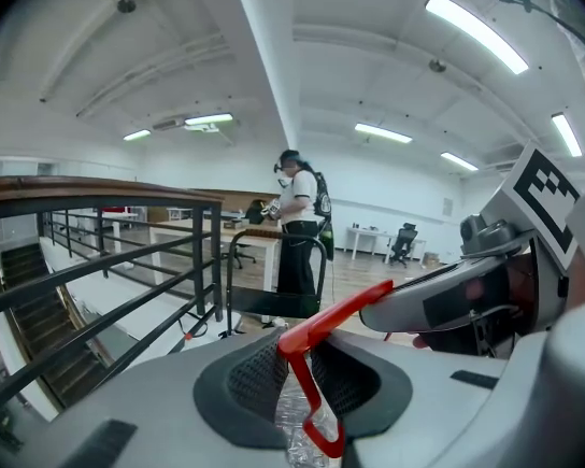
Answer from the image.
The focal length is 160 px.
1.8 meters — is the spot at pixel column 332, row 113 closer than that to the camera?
no
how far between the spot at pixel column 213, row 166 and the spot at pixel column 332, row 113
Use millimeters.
Around 3460 millimeters, point to point.
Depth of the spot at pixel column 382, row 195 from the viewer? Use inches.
Maybe 161.8 inches.
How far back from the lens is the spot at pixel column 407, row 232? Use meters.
Somewhere near 3.338 meters.
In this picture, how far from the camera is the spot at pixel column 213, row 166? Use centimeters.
Depth: 438.3 centimeters.
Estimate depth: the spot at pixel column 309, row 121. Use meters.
About 3.537 meters.
